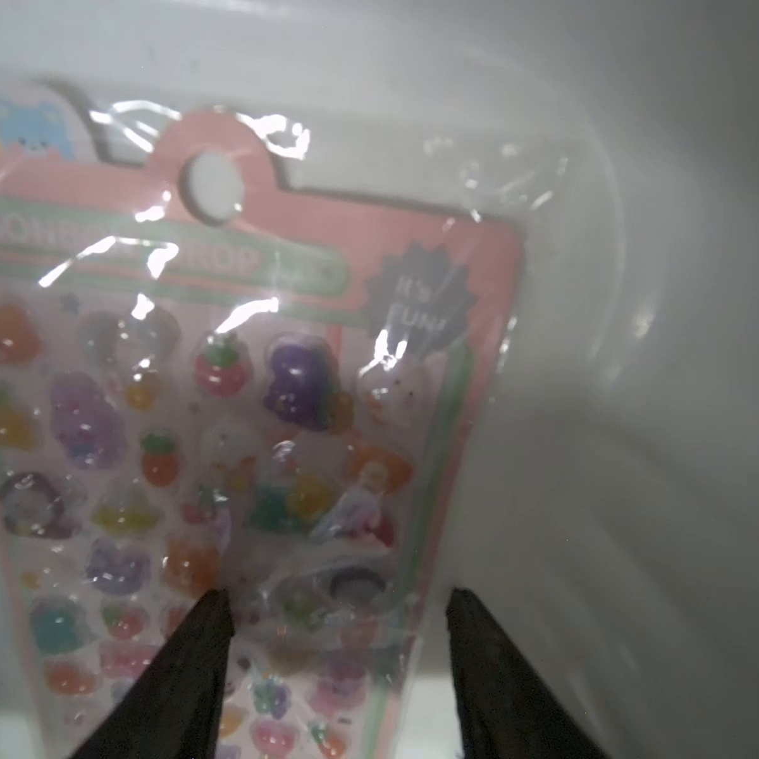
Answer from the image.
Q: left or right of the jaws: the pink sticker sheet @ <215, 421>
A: Left for the pink sticker sheet @ <215, 421>.
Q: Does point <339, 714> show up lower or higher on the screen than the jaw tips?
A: Point <339, 714> is lower in the frame.
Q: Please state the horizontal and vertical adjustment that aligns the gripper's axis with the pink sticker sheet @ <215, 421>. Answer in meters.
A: The gripper should go 0.026 m left and 0.042 m up.
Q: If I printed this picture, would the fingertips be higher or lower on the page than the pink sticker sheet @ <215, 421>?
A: The fingertips are lower in the picture.
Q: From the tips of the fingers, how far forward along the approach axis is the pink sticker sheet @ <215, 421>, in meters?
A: Roughly 0.009 m.
